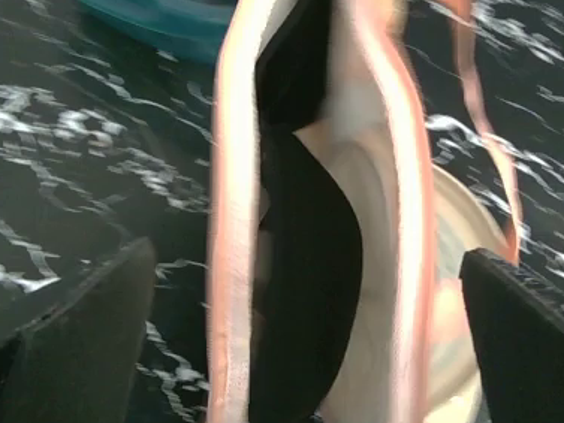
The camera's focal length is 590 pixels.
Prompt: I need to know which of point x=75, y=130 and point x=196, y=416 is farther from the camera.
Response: point x=75, y=130

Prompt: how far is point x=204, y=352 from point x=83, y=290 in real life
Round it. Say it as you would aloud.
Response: ten inches

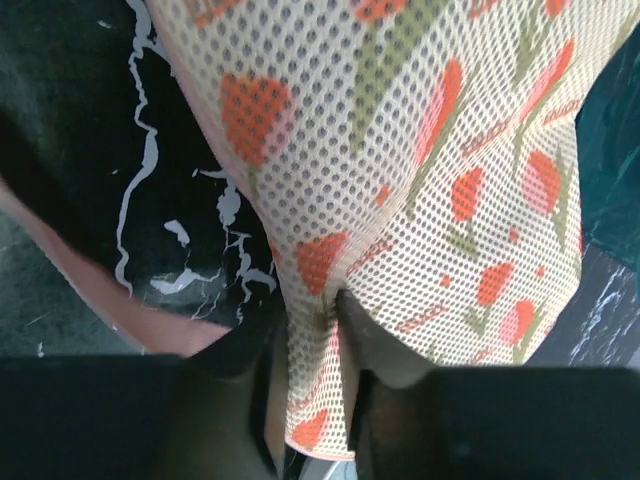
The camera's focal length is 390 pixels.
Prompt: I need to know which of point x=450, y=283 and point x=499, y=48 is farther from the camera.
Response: point x=450, y=283

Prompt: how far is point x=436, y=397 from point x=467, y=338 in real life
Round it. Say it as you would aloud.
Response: six inches

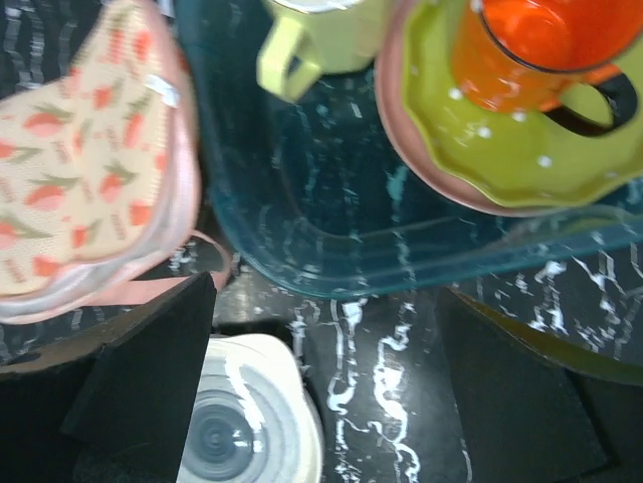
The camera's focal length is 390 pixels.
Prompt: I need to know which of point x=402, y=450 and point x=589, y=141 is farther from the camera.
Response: point x=402, y=450

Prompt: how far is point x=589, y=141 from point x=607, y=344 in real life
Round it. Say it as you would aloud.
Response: six inches

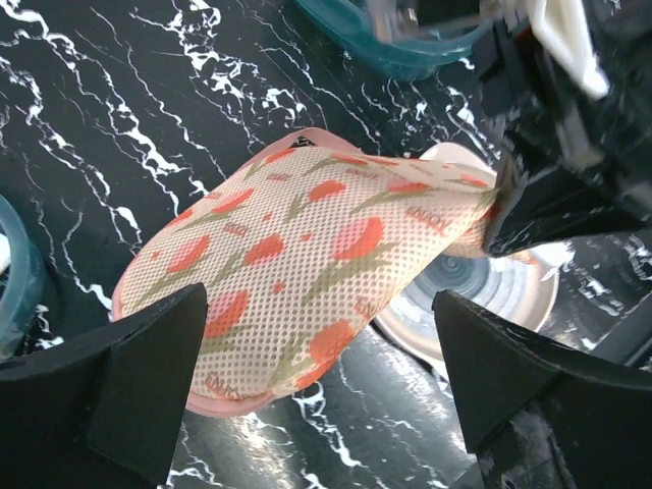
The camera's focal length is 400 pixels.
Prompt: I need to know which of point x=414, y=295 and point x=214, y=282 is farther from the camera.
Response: point x=414, y=295

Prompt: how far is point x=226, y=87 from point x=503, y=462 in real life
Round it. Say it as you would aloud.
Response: sixteen inches

